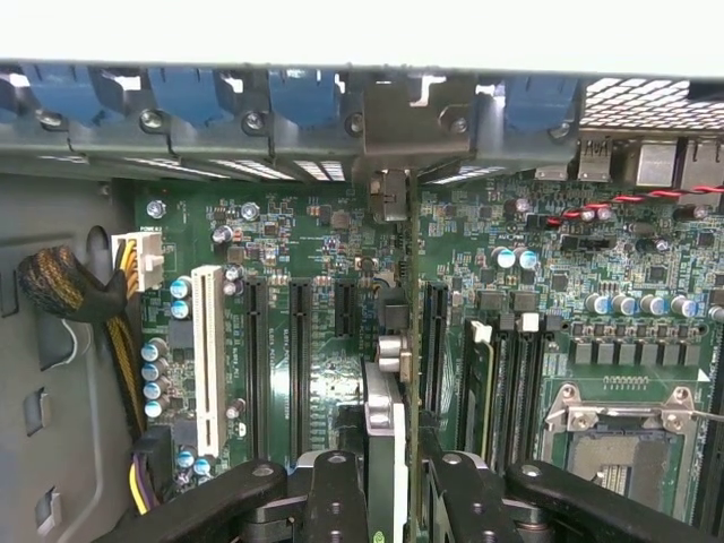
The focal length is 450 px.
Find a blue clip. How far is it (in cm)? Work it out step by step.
Location: (300, 97)
Edges: (272, 98), (341, 98)
Apparent size = 341 - 272 = 69 px
Actual size ≈ 1.2 cm
Distance from the camera = focal length * actual size / apparent size = 450 * 1.2 / 69 = 7.8 cm
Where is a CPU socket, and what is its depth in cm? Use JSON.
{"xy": [617, 447], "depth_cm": 21.7}
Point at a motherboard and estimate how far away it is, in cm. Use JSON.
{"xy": [318, 242], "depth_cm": 20.1}
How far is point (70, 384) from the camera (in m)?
0.169
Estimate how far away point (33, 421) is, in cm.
14.9
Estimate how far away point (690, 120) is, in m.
0.144
